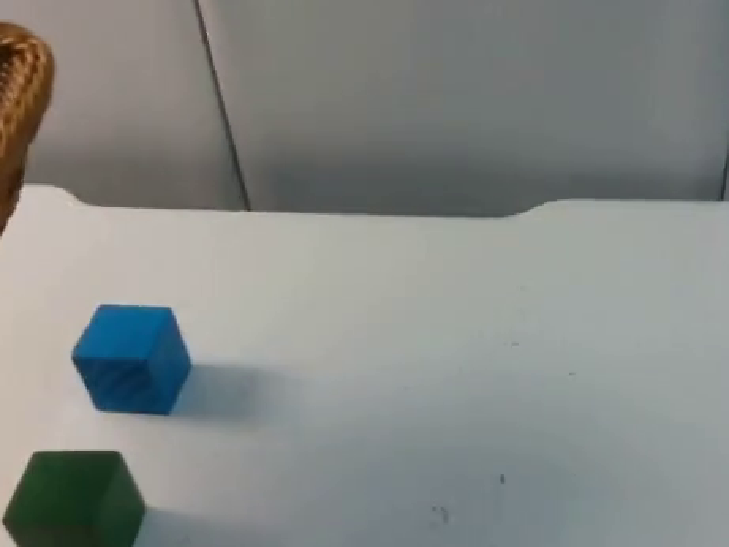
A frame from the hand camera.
(1) If detections are sorted by top-left-origin y in descending order, which comes first, the green cube seen at column 75, row 511 or the blue cube seen at column 133, row 359?
Solution: The green cube
(2) If you read the image row by row starting at the top edge, which of the green cube seen at column 75, row 511 or the blue cube seen at column 133, row 359 comes up first?
Solution: The blue cube
(3) If you counted objects on each side of the photo's vertical midline, which side's count, right or left, would leave out the green cube seen at column 75, row 511?
Solution: Right
